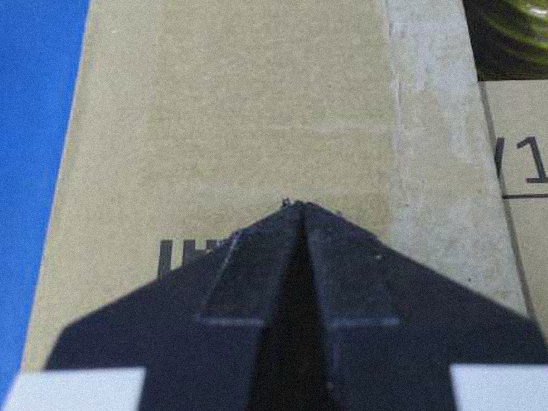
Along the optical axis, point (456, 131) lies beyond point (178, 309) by 88 mm.
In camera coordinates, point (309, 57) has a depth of 192 mm.
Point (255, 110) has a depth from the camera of 182 mm.
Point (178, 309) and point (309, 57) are 114 mm apart.
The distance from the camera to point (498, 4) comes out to 306 mm.
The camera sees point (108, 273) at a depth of 172 mm.
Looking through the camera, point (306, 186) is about 171 mm away.
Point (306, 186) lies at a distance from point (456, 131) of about 38 mm.
